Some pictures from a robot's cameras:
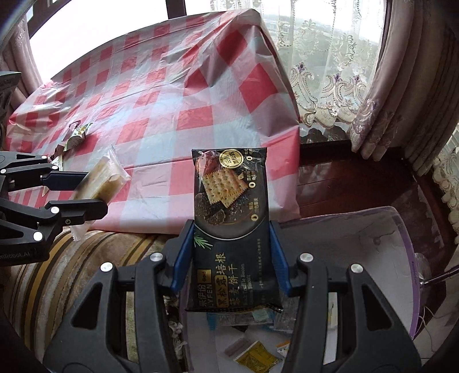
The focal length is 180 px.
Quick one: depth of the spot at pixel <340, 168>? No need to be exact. The depth is 98 centimetres.
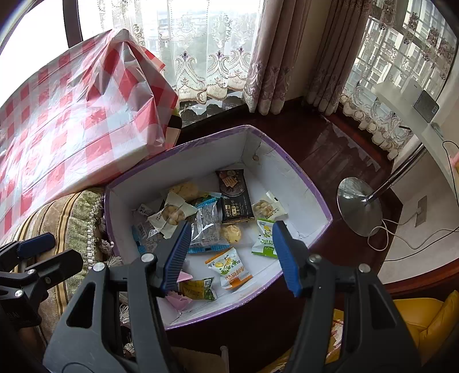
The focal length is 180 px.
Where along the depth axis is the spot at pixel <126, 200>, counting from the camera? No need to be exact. It's roughly 31 centimetres from the lens.
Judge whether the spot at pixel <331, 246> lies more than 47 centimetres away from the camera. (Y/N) Y.
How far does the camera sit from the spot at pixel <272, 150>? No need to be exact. 34 centimetres, roughly.
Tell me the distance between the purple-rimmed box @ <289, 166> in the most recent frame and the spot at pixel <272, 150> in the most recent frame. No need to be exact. That's roughly 5 centimetres.
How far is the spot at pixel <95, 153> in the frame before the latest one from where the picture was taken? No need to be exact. Roughly 25 centimetres from the viewpoint.
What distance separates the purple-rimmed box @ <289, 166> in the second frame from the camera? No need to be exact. Close to 32 centimetres.
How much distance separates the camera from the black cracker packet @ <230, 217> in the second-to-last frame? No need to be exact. About 11 centimetres from the camera.
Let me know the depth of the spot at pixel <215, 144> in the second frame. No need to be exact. Its depth is about 34 centimetres.
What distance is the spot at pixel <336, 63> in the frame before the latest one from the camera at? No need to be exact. About 65 centimetres.
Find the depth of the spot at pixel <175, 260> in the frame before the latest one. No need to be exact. Roughly 8 centimetres from the viewpoint.
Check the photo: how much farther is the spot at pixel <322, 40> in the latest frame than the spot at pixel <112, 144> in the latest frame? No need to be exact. The spot at pixel <322, 40> in the latest frame sits 69 centimetres further back.
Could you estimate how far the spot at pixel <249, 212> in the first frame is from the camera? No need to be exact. Maybe 11 centimetres.
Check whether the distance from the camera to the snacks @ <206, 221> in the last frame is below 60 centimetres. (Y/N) Y.
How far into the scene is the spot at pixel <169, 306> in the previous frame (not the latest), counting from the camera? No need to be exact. I'd estimate 13 centimetres.
